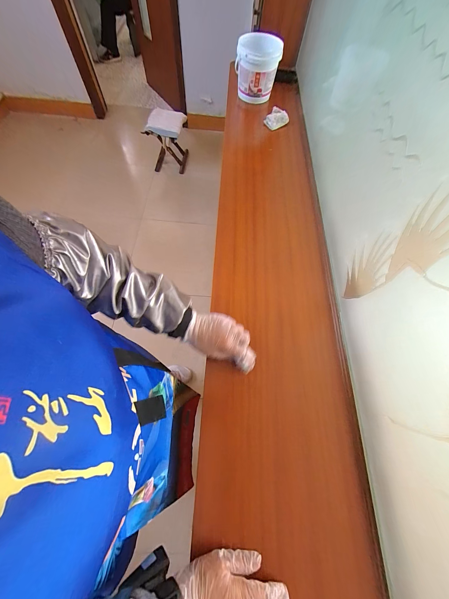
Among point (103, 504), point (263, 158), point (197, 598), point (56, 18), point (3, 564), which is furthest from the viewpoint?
point (56, 18)

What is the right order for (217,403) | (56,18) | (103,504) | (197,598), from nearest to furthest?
(103,504), (197,598), (217,403), (56,18)

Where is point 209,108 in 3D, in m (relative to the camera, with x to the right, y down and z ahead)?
(-0.137, -1.727, 2.039)

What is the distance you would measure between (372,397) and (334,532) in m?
0.281

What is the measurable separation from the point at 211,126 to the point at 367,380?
2476mm

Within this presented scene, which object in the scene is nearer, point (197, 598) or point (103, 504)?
point (103, 504)

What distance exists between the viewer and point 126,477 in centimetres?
20.5

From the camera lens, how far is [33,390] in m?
0.150

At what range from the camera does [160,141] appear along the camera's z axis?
1658mm

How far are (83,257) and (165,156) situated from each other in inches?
75.11

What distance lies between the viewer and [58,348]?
0.578 ft

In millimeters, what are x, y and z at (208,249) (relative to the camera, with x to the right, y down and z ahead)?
(-119, -361, 1635)

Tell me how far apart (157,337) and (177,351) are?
0.136 m

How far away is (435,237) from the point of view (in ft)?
1.028

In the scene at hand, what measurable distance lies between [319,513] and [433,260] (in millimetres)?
533

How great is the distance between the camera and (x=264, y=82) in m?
0.941

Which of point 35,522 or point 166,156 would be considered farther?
point 166,156

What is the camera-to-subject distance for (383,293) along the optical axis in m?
0.408

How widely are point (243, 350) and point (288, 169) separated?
635mm

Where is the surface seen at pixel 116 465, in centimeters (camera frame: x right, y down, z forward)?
(-9.2, 14.1, 19.2)

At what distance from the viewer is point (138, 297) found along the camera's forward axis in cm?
36.8

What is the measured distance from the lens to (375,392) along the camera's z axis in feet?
1.428
